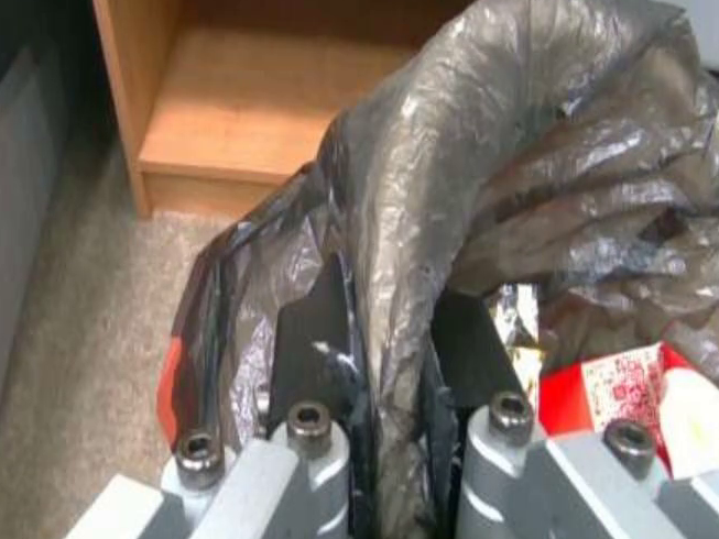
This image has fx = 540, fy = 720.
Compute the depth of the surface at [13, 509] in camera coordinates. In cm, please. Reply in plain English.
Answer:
It's 41.2 cm away.
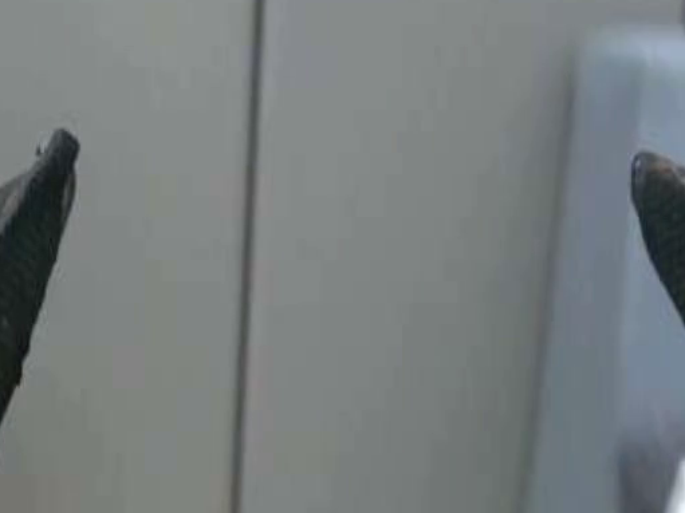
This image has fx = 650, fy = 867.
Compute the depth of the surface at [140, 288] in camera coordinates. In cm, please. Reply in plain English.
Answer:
It's 76.7 cm away.
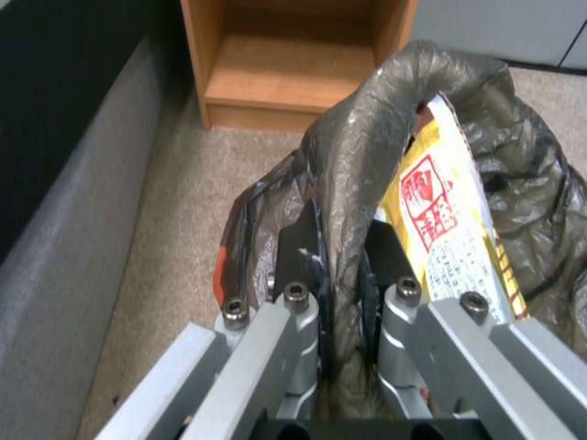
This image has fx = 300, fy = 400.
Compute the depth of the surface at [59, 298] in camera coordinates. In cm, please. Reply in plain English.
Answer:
It's 33.3 cm away.
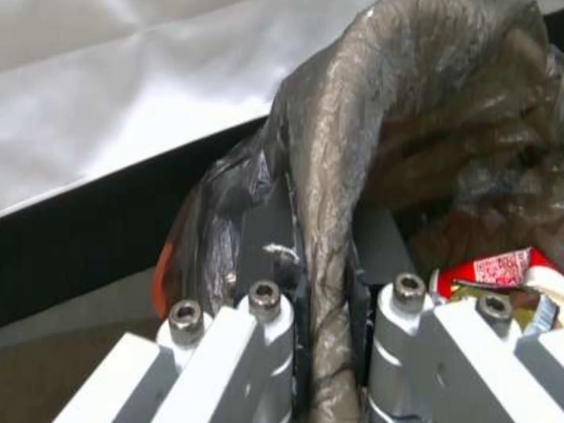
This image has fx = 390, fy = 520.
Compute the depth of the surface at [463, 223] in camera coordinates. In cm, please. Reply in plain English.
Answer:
It's 22.8 cm away.
